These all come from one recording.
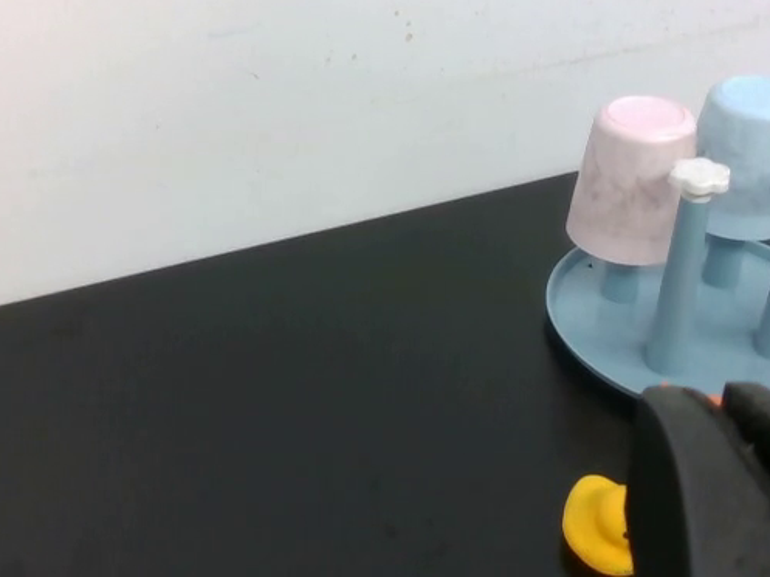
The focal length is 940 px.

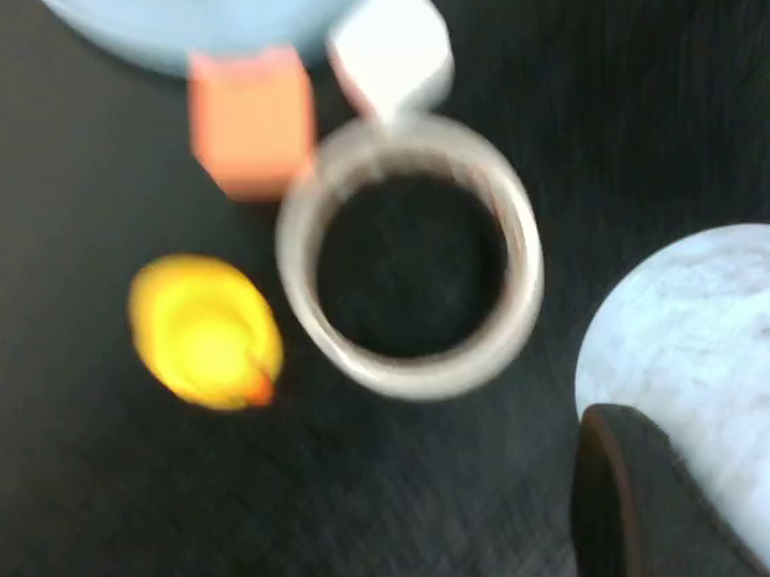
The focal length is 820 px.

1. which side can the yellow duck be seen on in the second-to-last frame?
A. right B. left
A
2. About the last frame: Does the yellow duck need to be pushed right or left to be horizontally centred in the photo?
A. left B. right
B
